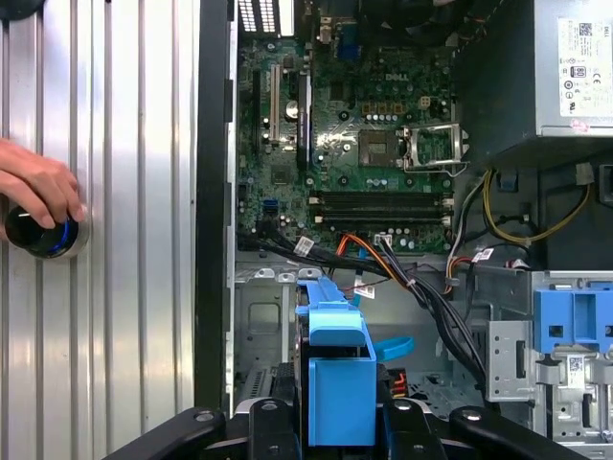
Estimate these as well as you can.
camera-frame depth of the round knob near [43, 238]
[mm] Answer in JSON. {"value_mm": 391}
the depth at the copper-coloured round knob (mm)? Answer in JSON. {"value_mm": null}
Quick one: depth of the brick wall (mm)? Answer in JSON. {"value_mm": null}
